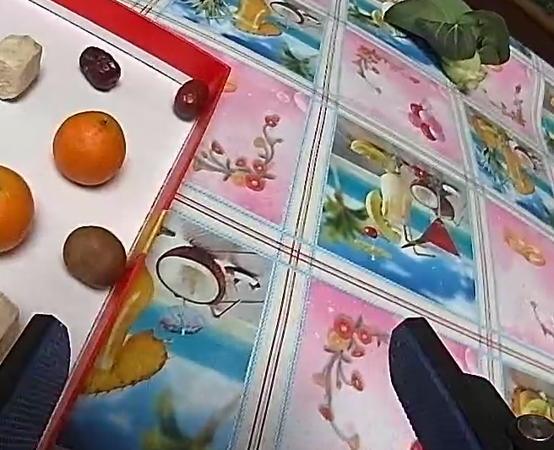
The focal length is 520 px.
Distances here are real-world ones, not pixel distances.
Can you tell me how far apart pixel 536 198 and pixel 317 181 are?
0.276 m

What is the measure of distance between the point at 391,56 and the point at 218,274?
345mm

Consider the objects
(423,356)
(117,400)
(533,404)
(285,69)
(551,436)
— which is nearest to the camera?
(551,436)

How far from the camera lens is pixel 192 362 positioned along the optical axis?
215 mm

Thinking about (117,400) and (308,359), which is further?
(308,359)

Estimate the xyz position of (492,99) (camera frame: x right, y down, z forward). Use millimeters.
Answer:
(259, -143, 566)

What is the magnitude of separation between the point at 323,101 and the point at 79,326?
252 millimetres

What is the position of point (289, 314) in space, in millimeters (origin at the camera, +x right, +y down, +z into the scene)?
(6, 44, 254)

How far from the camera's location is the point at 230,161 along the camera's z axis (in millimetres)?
298

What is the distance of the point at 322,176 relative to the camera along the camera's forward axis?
1.078 feet

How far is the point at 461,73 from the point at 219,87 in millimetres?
337

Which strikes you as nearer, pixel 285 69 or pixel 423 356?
pixel 423 356

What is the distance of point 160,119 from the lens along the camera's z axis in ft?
0.924

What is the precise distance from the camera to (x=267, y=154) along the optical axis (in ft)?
1.035

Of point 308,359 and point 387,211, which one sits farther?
point 387,211

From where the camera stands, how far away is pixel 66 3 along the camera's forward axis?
28.1 cm

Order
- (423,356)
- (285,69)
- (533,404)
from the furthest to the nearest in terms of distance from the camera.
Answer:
1. (285,69)
2. (533,404)
3. (423,356)

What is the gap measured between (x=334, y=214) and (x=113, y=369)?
0.550ft

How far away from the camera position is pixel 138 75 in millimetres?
292

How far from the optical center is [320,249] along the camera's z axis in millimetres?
291

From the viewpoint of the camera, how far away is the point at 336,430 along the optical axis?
8.97 inches

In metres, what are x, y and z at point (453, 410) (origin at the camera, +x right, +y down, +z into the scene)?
(0.031, 0.032, 0.082)

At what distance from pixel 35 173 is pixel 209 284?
97mm
